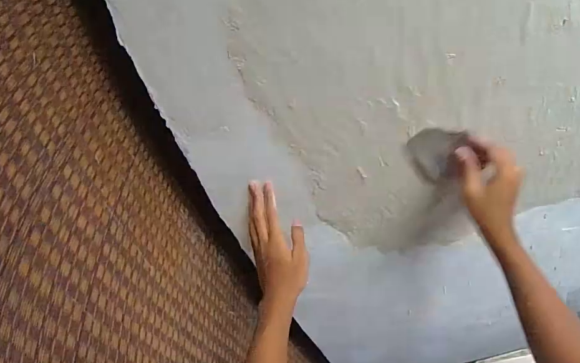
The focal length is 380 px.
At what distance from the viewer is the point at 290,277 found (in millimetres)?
516

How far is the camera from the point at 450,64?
413 millimetres

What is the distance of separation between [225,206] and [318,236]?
166mm

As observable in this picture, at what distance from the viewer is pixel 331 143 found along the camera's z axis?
0.514 meters

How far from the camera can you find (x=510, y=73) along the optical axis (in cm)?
40.6

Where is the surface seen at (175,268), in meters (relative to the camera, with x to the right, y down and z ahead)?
(-0.214, 0.150, 0.664)

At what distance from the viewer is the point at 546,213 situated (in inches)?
22.33

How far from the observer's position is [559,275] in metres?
0.696

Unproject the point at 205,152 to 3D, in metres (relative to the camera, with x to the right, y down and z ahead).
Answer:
(-0.124, -0.042, 0.546)

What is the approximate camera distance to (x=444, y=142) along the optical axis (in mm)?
488

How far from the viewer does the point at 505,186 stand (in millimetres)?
423

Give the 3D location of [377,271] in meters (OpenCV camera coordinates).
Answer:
(0.168, 0.174, 0.718)

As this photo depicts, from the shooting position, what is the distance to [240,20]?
40.7 cm
